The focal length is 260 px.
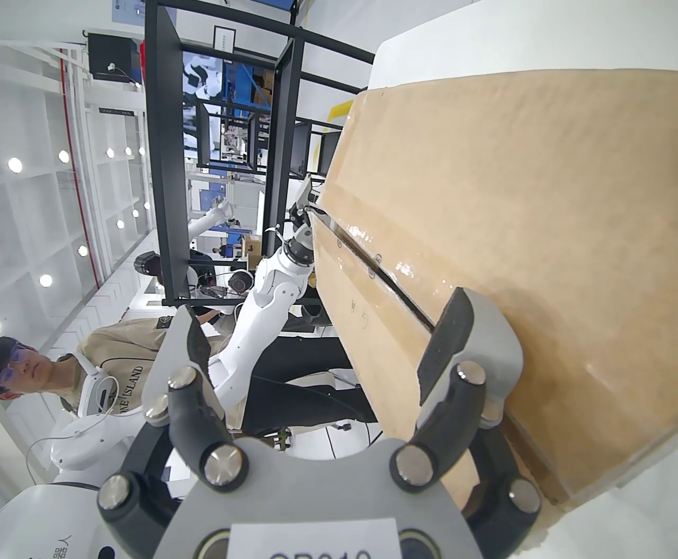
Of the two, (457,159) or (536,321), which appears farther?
(457,159)

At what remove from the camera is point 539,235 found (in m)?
0.092

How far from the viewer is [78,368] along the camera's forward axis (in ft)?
2.739

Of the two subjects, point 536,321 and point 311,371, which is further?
point 311,371

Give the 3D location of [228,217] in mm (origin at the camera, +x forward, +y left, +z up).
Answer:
(1655, 659, 388)

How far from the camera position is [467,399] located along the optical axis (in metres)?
0.066

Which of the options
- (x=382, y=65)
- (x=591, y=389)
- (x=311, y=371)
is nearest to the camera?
(x=591, y=389)

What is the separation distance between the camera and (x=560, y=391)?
82 millimetres

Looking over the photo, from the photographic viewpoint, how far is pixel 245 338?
530mm

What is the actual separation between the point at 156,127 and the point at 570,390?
2.738 ft

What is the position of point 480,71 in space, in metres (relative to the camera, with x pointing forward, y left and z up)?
(0.290, -0.188, 0.255)

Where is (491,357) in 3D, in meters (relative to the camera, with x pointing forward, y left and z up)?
(0.072, -0.047, -0.023)

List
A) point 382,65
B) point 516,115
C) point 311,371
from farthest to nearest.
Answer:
point 311,371 → point 382,65 → point 516,115

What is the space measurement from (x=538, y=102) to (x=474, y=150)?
30 mm

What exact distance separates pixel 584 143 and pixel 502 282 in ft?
0.187

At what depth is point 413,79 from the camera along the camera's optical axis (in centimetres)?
40.7

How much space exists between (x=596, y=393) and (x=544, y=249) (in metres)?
0.050

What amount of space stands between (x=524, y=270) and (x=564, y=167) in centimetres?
4.0

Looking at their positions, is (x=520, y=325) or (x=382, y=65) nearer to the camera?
(x=520, y=325)

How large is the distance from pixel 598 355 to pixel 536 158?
0.074m

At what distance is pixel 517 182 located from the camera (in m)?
0.100

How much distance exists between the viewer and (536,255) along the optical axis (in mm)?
93

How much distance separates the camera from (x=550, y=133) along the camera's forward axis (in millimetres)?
88
